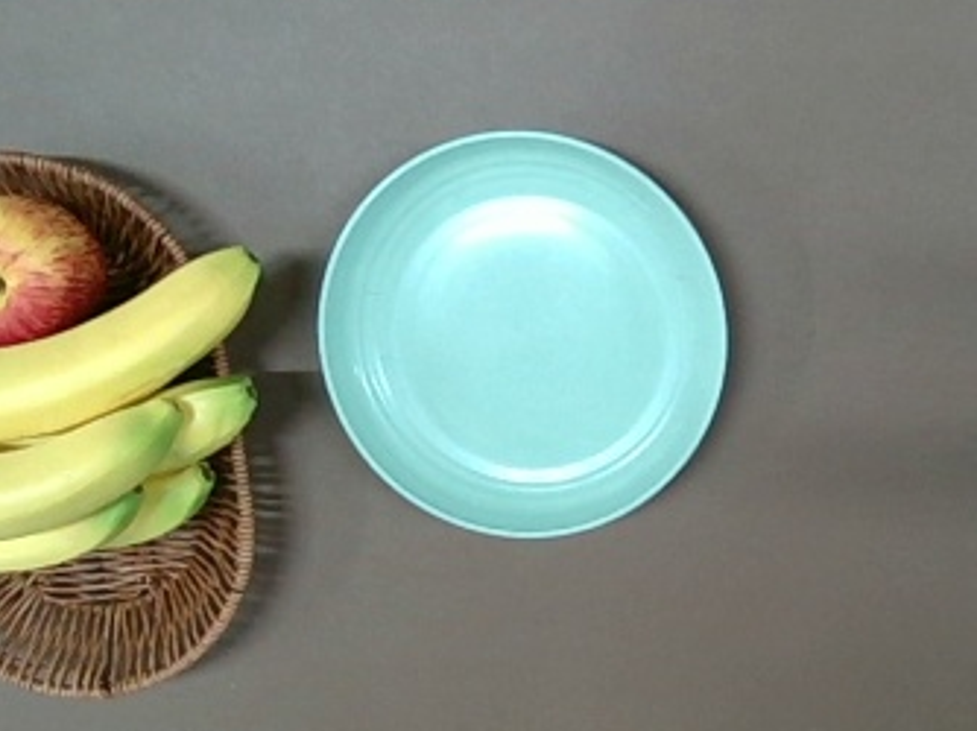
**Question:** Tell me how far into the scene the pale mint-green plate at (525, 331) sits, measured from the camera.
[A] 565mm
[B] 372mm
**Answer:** [A] 565mm

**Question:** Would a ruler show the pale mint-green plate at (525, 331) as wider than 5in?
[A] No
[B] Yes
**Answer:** [B] Yes

